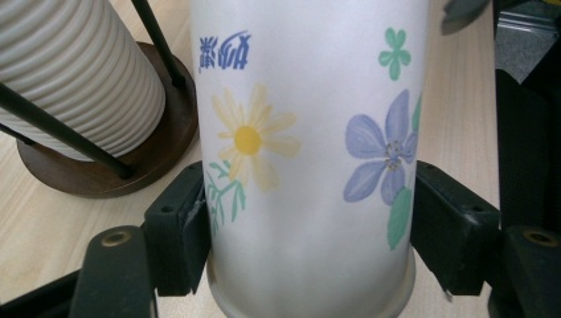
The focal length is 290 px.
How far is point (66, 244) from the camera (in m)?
0.157
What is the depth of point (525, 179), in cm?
23.5
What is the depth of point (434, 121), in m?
0.190
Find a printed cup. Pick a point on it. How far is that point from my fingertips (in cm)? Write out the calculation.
Where the fingertips would meet: pixel (305, 178), depth ≈ 11.4 cm
Printed cup: pixel (308, 65), depth ≈ 4.7 cm
Forward = object depth - fingertip depth = 4.7 - 11.4 = -6.7 cm
Right of the fingertips ≈ -0.5 cm
Down from the fingertips ≈ -2.3 cm
Distance = √(forward² + right² + down²) = √((-6.7)² + (-0.5)² + (-2.3)²) = 7.1 cm
